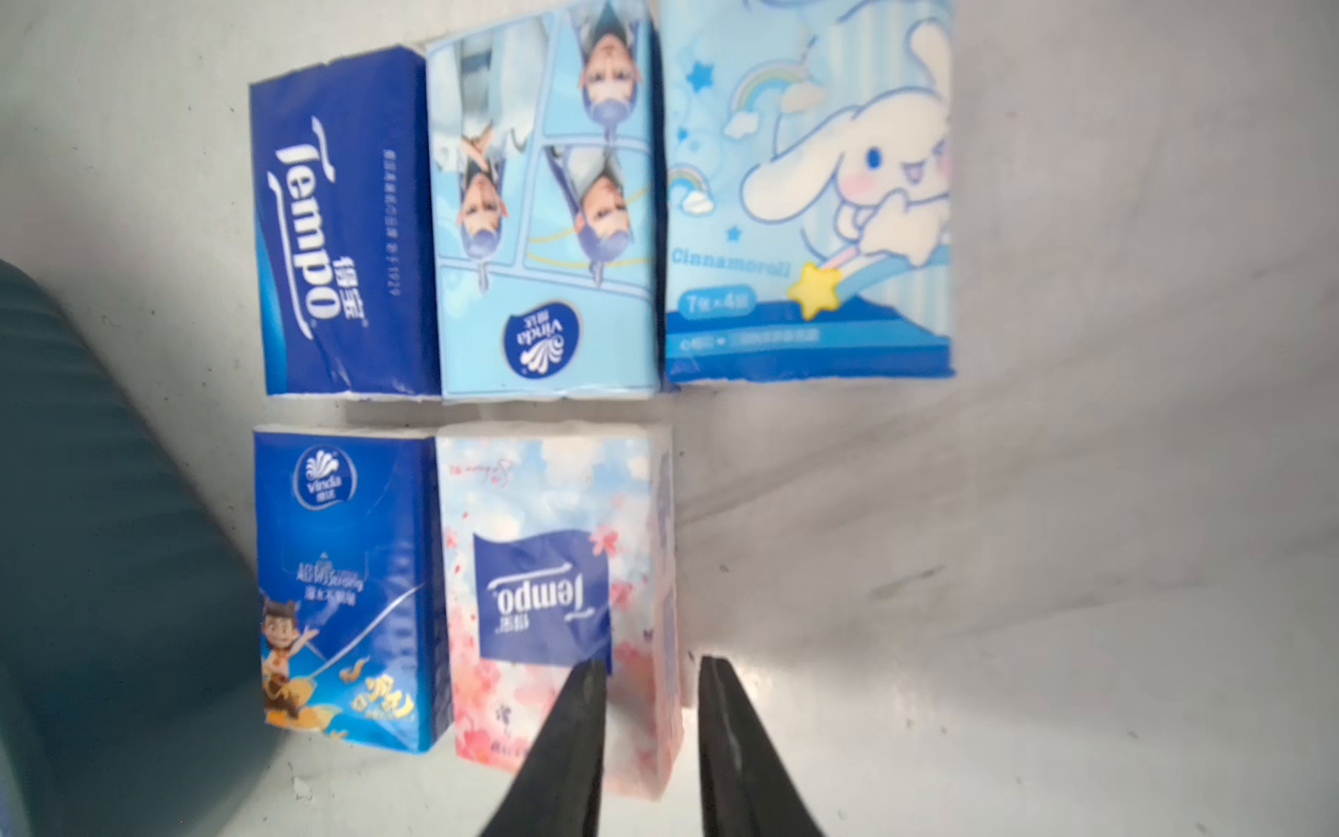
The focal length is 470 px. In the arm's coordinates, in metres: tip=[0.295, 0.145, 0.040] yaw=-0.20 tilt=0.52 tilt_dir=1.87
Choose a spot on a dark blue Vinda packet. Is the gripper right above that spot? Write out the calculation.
Dark blue Vinda packet: pixel (348, 578)
Going straight down, the gripper lands at: (653, 684)
Offset right in the image ≈ -0.076 m
Offset up in the image ≈ 0.013 m
Image right, in the arm's axes = (cos(yaw), sin(yaw)) = (cos(-0.20), sin(-0.20)) = (0.980, -0.199)
Image up, in the arm's axes = (-sin(yaw), cos(yaw)) = (0.199, 0.980)
Move = offset right × image right + offset up × image up = -0.076 × (0.980, -0.199) + 0.013 × (0.199, 0.980) = (-0.072, 0.028) m
Goal = tip + move = (0.295, 0.145) + (-0.072, 0.028) = (0.223, 0.173) m
Distance to move = √((-0.072)² + 0.028²) = 0.077 m
Lined up (within 0.02 m)? 0.077 ≥ 0.02, so no
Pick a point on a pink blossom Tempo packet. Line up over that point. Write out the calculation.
Pink blossom Tempo packet: pixel (551, 578)
Going straight down, the gripper lands at: (653, 684)
Offset right in the image ≈ -0.022 m
Offset up in the image ≈ 0.018 m
Image right, in the arm's axes = (cos(yaw), sin(yaw)) = (cos(-0.20), sin(-0.20)) = (0.980, -0.199)
Image up, in the arm's axes = (-sin(yaw), cos(yaw)) = (0.199, 0.980)
Move = offset right × image right + offset up × image up = -0.022 × (0.980, -0.199) + 0.018 × (0.199, 0.980) = (-0.018, 0.022) m
Goal = tip + move = (0.295, 0.145) + (-0.018, 0.022) = (0.277, 0.167) m
Distance to move = √((-0.018)² + 0.022²) = 0.028 m
Already lined up (within 0.02 m)? 0.028 ≥ 0.02, so no
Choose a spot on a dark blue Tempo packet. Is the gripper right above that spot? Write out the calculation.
Dark blue Tempo packet: pixel (341, 224)
Going straight down, the gripper lands at: (653, 684)
Offset right in the image ≈ -0.071 m
Offset up in the image ≈ 0.091 m
Image right, in the arm's axes = (cos(yaw), sin(yaw)) = (cos(-0.20), sin(-0.20)) = (0.980, -0.199)
Image up, in the arm's axes = (-sin(yaw), cos(yaw)) = (0.199, 0.980)
Move = offset right × image right + offset up × image up = -0.071 × (0.980, -0.199) + 0.091 × (0.199, 0.980) = (-0.051, 0.103) m
Goal = tip + move = (0.295, 0.145) + (-0.051, 0.103) = (0.244, 0.248) m
Distance to move = √((-0.051)² + 0.103²) = 0.115 m
Lined up (within 0.02 m)? 0.115 ≥ 0.02, so no
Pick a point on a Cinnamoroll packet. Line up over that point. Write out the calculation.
Cinnamoroll packet: pixel (804, 194)
Going straight down, the gripper lands at: (653, 684)
Offset right in the image ≈ 0.028 m
Offset up in the image ≈ 0.086 m
Image right, in the arm's axes = (cos(yaw), sin(yaw)) = (cos(-0.20), sin(-0.20)) = (0.980, -0.199)
Image up, in the arm's axes = (-sin(yaw), cos(yaw)) = (0.199, 0.980)
Move = offset right × image right + offset up × image up = 0.028 × (0.980, -0.199) + 0.086 × (0.199, 0.980) = (0.045, 0.079) m
Goal = tip + move = (0.295, 0.145) + (0.045, 0.079) = (0.340, 0.224) m
Distance to move = √(0.045² + 0.079²) = 0.091 m
Already lined up (within 0.02 m)? 0.091 ≥ 0.02, so no
